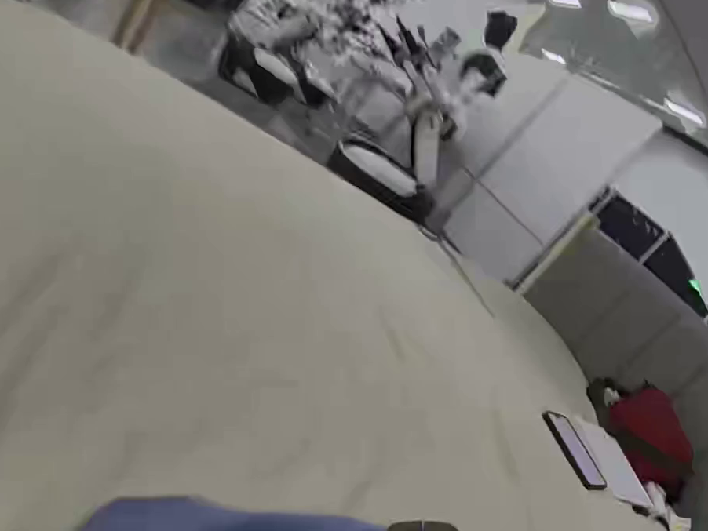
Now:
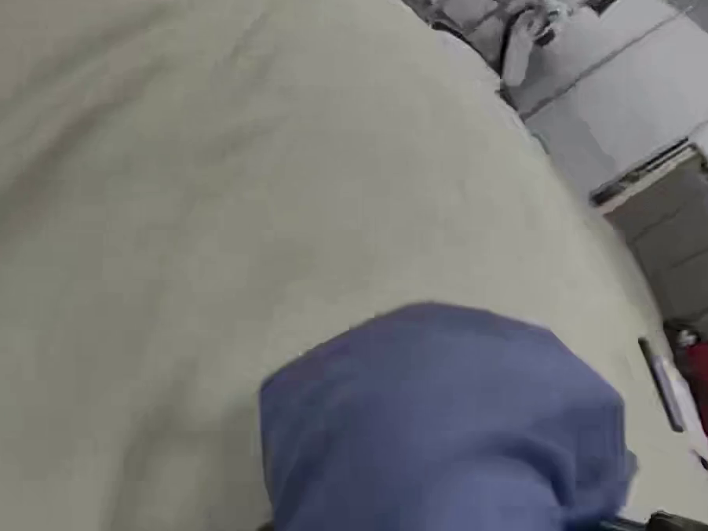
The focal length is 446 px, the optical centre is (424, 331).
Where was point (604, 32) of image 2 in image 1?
[507, 109]
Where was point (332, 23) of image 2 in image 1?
[199, 220]
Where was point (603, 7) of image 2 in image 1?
[496, 89]
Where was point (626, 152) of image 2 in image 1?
[547, 219]
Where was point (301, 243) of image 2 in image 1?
[161, 437]
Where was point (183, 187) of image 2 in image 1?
[84, 418]
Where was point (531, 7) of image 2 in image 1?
[429, 106]
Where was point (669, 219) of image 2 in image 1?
[578, 285]
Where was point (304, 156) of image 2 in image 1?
[164, 369]
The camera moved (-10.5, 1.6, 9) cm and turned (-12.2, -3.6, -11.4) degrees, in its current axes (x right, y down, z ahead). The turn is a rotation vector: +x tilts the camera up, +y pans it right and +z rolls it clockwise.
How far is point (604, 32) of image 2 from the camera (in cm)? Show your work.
Same point in image 1: (507, 109)
Lens distortion: too large to triangulate
Depth: about 288.1 cm
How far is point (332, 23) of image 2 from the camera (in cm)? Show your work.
Same point in image 1: (199, 220)
Lens distortion: too large to triangulate
Depth: about 34.4 cm
